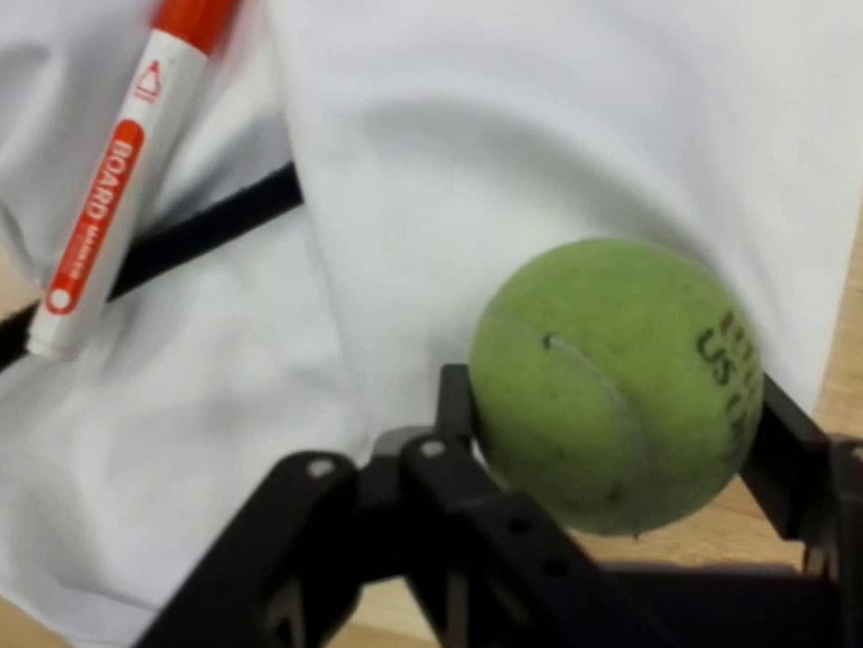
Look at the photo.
### Is the tennis ball broader than 24 mm?
yes

### Considering only the vertical axis of the image, is the tennis ball down or up from the white cloth at (428, 271)?
down

### Looking at the tennis ball, would the white cloth at (428, 271) have to come closer to the camera or go farther from it to end up there?
closer

### Which horizontal direction does the tennis ball take toward the white cloth at (428, 271) in this image, right or left?
left

